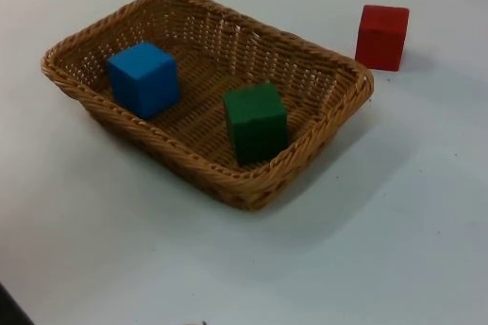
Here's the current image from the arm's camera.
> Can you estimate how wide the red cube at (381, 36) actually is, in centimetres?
approximately 4.9 cm
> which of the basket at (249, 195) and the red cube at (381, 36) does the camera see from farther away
the red cube
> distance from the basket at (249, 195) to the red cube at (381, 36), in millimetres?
approximately 256 mm
